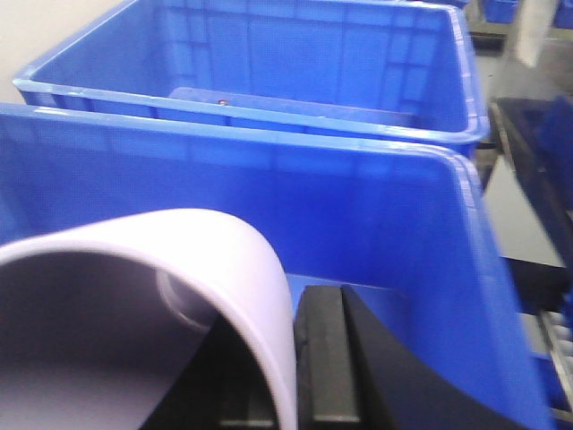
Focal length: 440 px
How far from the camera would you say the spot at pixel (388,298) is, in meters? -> approx. 0.421 m
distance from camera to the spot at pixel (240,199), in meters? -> approx. 0.384 m
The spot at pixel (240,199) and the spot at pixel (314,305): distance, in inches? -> approx. 11.1 in
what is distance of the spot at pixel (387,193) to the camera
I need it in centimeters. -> approx. 35.6 cm
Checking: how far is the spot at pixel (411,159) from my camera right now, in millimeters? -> approx. 335 mm
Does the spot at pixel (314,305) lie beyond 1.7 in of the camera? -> yes
